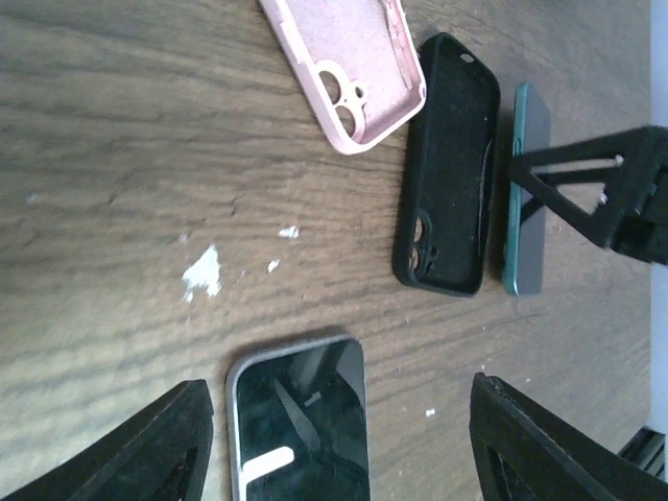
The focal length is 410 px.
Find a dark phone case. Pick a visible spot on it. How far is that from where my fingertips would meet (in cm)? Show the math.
Where the fingertips would meet: at (340, 403), depth ≈ 9.5 cm
Dark phone case: at (446, 193), depth ≈ 25.2 cm
Forward = object depth - fingertip depth = 25.2 - 9.5 = 15.7 cm
Right of the fingertips ≈ 6.6 cm
Down from the fingertips ≈ -7.2 cm
Distance = √(forward² + right² + down²) = √(15.7² + 6.6² + (-7.2)²) = 18.5 cm
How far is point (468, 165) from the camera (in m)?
0.267
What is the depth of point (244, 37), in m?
0.170
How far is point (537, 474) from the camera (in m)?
0.065
